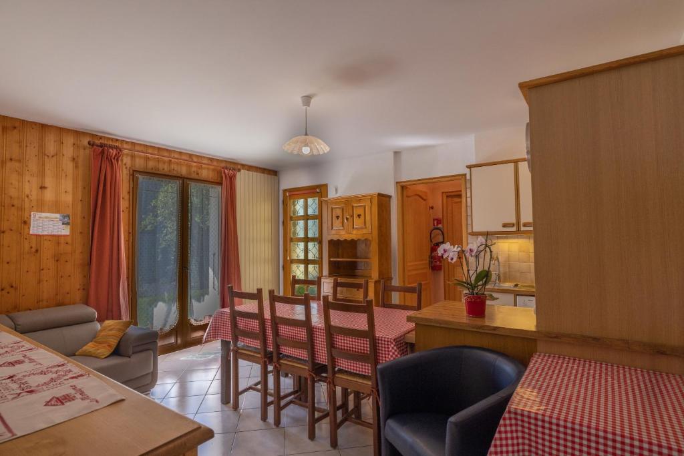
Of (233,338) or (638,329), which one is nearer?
(638,329)

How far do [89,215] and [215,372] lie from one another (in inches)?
83.6

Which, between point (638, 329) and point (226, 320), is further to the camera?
point (226, 320)

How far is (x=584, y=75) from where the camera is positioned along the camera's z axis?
1.50 metres

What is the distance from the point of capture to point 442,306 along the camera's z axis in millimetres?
2303

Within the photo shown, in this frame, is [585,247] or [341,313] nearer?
[585,247]

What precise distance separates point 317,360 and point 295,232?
11.3 ft

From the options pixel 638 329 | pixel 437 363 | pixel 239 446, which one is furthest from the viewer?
pixel 239 446

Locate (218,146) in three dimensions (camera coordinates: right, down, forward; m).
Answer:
(-1.54, -1.01, 4.51)

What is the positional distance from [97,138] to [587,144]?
443 centimetres

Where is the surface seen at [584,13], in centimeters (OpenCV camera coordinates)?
(129, -114, 193)

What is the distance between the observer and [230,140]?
4262mm

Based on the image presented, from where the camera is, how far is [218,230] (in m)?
5.09

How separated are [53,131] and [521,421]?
4508 mm

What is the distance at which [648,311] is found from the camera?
1.34 m

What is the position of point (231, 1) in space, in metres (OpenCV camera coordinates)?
(-0.56, -1.15, 1.83)

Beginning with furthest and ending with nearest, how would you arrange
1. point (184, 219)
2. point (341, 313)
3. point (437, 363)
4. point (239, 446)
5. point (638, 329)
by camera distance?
point (184, 219), point (341, 313), point (239, 446), point (437, 363), point (638, 329)

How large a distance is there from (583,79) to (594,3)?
2.26 ft

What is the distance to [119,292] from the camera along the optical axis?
3.89 m

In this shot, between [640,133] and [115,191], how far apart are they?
4417 millimetres

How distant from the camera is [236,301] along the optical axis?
5000mm

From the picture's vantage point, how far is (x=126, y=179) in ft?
13.6

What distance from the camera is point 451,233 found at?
5.96 m
